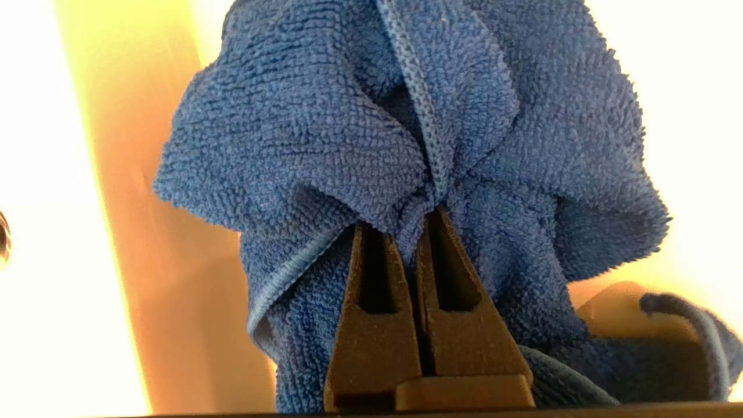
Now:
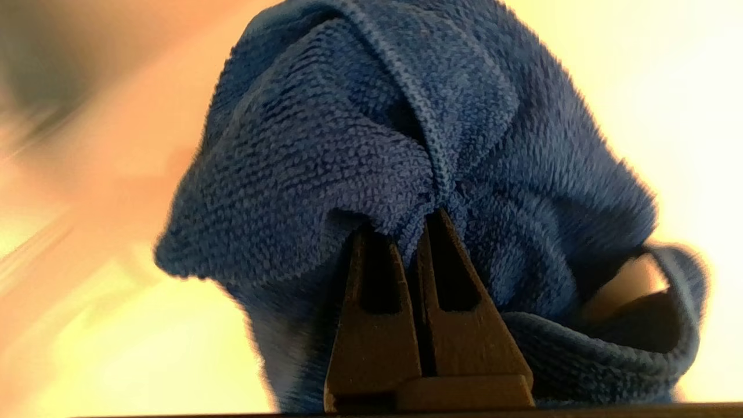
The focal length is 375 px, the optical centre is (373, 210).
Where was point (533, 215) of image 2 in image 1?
moved
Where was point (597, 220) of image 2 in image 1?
moved
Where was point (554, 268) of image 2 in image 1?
moved
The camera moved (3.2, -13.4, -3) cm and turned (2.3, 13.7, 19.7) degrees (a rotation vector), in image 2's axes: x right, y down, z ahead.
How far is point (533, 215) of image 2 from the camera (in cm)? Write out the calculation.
Match in image 1: it moved, so can't triangulate
Estimated depth ≈ 12.4 cm
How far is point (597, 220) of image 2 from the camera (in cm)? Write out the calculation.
Match in image 1: it moved, so can't triangulate
Estimated depth ≈ 12.9 cm
